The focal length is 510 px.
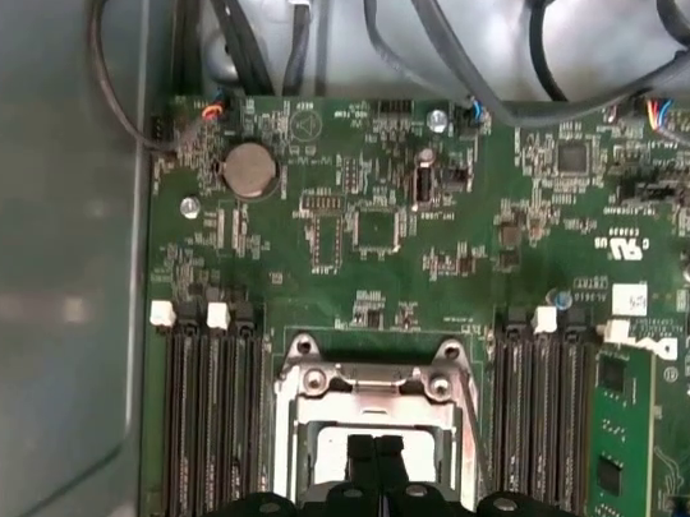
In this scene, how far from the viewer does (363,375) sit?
18.7 centimetres

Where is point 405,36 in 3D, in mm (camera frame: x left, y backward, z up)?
(-25, -210, 92)

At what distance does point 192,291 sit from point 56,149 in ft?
0.24

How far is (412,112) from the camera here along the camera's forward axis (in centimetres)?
19.4

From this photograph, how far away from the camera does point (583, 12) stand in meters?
0.21

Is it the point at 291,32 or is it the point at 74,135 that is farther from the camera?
the point at 291,32

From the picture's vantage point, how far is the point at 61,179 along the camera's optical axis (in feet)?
0.48

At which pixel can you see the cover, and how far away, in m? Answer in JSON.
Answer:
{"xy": [369, 389], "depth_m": 0.187}

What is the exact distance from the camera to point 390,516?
0.11m

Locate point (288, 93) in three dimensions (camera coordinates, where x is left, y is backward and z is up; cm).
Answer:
(2.3, -20.9, 6.8)

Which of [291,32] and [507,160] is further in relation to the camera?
[291,32]

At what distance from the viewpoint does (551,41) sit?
0.20 metres

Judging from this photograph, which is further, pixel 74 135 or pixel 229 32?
pixel 229 32

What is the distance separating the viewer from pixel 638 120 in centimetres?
19.1

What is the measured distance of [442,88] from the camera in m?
0.21

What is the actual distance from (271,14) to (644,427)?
20.9 centimetres

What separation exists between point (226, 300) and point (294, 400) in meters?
0.05

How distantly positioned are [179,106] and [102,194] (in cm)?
5.1
